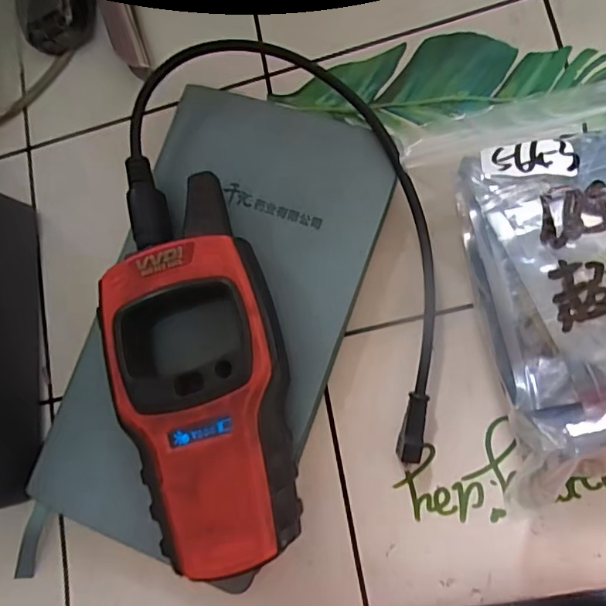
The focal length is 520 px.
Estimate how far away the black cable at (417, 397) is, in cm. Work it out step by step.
Edges: (138, 91), (426, 414)
Actual size ≈ 16.0 cm
Size in pixels = √((426 - 138)² + (414 - 91)²) = 433 px
Depth = focal length × actual size / size in pixels = 520 × 16.0 / 433 = 19.2 cm
